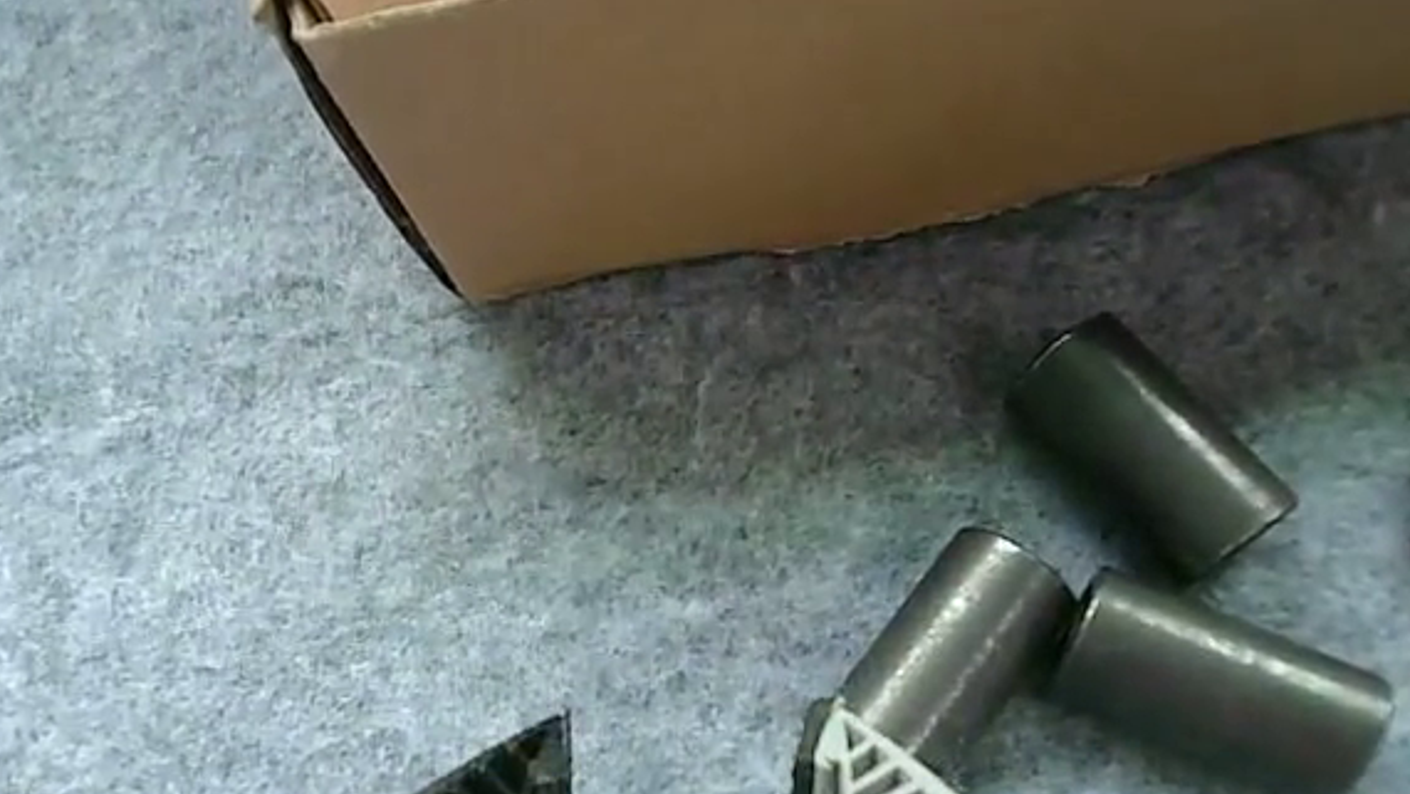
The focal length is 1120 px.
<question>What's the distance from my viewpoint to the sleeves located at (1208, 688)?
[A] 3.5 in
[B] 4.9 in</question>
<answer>B</answer>
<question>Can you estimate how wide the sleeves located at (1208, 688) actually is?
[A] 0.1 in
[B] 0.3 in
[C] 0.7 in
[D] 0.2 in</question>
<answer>C</answer>
